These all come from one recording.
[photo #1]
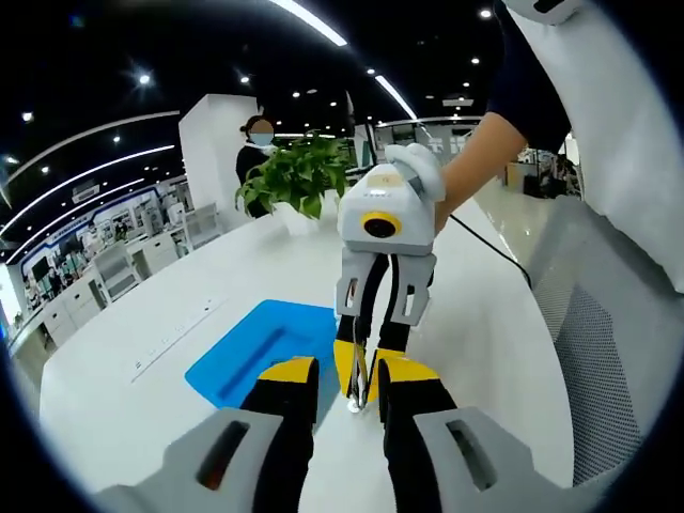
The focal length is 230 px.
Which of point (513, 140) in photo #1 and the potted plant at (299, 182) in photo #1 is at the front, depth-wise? Point (513, 140) in photo #1 sits closer.
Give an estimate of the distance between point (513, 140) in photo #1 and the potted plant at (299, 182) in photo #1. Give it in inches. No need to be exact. Estimated: 22 inches.
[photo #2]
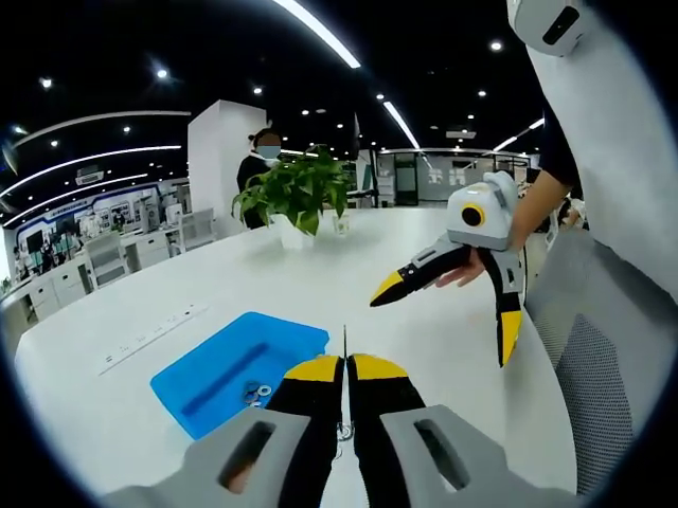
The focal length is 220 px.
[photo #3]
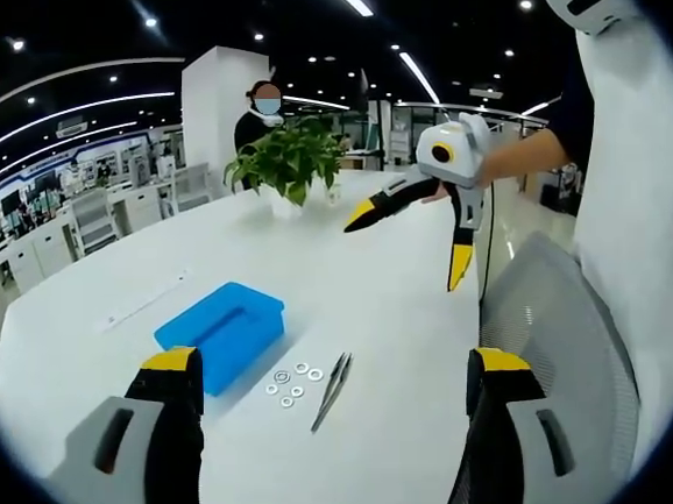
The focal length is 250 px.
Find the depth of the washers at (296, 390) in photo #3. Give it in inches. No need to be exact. The depth is 10 inches.
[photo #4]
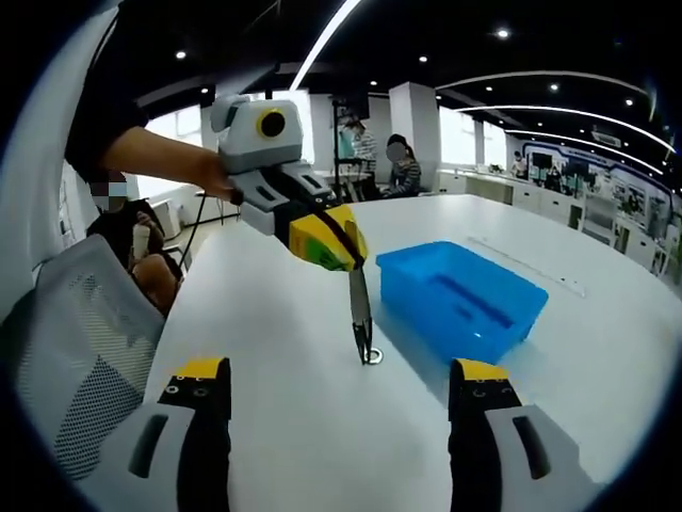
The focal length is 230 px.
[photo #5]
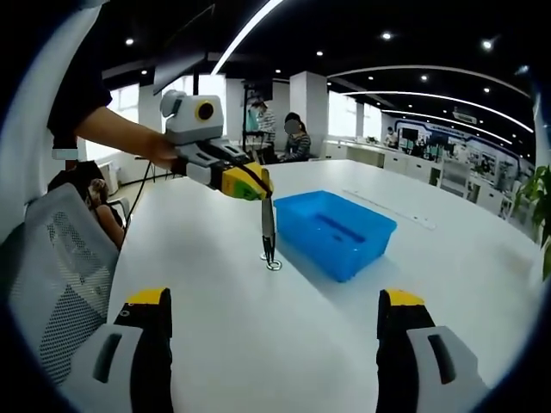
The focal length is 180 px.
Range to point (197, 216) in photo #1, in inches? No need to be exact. Looks like 83 inches.
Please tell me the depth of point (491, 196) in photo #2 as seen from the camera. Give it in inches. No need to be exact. Close to 7 inches.
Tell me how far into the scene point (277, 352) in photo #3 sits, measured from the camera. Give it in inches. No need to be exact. Around 12 inches.
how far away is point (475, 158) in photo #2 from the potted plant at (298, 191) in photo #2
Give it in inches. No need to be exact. That's roughly 235 inches.
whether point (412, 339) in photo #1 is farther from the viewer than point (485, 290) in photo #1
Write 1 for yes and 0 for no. 0
